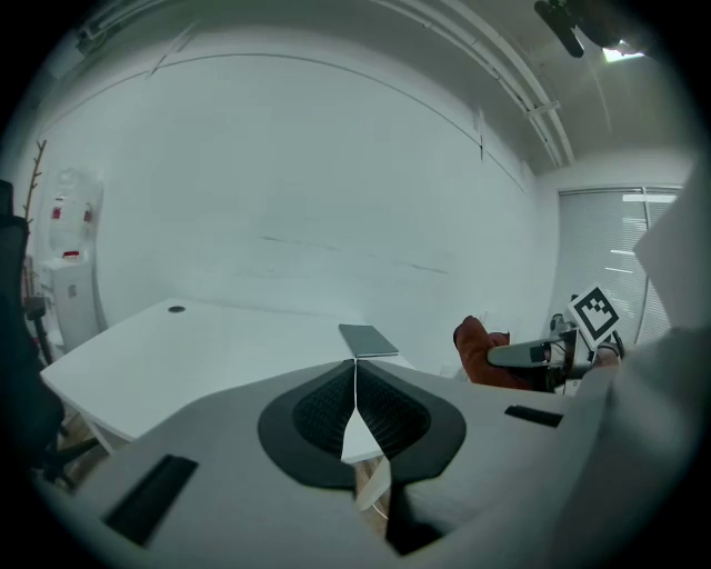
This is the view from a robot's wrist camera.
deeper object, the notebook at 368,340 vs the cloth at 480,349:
notebook
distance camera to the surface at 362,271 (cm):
81.1
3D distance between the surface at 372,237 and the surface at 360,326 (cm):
42.6
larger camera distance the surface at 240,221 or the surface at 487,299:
surface at 487,299
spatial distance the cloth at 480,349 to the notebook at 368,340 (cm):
41.5
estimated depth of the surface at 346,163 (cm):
70.6
